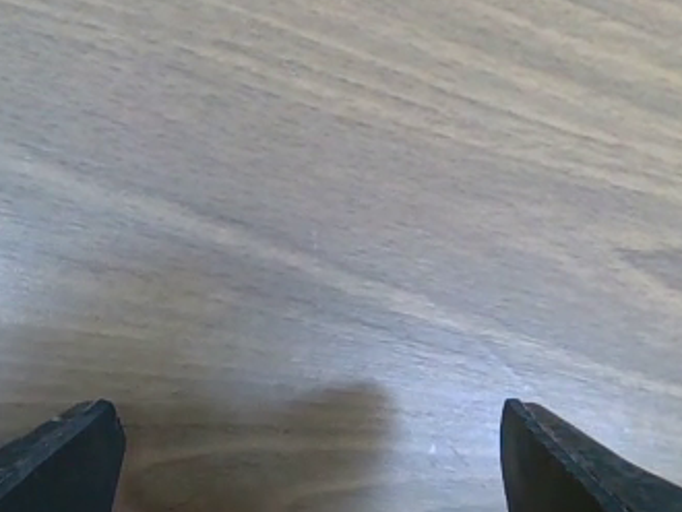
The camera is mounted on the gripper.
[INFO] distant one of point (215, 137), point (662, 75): point (662, 75)
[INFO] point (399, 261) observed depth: 18.0 cm
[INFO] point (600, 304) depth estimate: 19.5 cm
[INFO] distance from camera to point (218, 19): 17.3 cm
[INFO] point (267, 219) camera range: 17.2 cm
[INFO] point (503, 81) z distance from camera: 19.3 cm
